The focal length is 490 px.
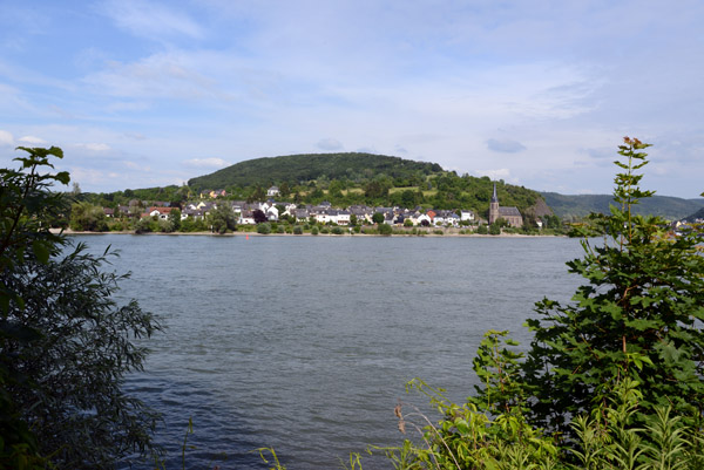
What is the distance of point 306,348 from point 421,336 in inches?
218

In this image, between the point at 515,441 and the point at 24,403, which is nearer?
the point at 515,441

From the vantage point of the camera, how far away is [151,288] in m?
37.1

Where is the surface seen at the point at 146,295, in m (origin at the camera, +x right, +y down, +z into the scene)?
(-14.03, 4.16, 33.41)

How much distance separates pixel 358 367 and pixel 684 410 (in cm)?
1471

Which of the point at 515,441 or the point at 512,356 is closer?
the point at 515,441

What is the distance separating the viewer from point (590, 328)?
4789mm

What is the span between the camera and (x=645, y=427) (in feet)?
13.5

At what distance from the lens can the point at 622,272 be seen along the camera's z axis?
15.2ft

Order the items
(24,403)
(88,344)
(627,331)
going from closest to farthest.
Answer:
(627,331)
(24,403)
(88,344)

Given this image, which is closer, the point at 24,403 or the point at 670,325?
the point at 670,325

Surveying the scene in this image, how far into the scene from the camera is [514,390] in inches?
183

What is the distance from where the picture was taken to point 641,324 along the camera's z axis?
4367 mm

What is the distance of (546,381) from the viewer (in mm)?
5242

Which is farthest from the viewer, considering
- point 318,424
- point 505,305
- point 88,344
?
point 505,305

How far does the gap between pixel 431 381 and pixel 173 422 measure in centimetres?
806

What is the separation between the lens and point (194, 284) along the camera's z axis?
39.9 metres

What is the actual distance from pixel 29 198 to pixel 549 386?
485 cm

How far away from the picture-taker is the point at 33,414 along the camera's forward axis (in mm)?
6961

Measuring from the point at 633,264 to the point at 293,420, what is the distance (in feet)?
36.2

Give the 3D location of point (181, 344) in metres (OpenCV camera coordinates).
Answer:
(-7.53, 4.81, 21.64)

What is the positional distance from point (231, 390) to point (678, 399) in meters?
14.0

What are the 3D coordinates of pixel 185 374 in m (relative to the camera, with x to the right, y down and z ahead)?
(-5.96, 5.01, 17.59)
